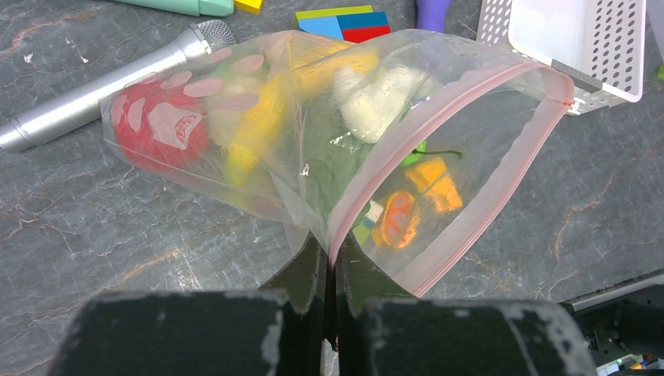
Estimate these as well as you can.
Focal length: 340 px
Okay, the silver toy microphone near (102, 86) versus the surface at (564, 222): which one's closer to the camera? silver toy microphone near (102, 86)
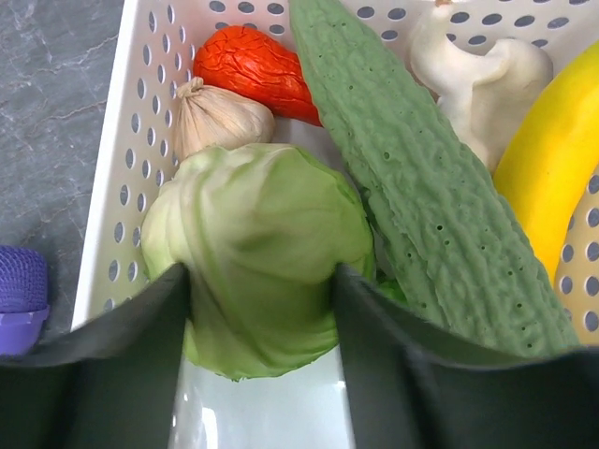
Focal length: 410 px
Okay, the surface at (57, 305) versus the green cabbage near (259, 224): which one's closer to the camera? green cabbage near (259, 224)
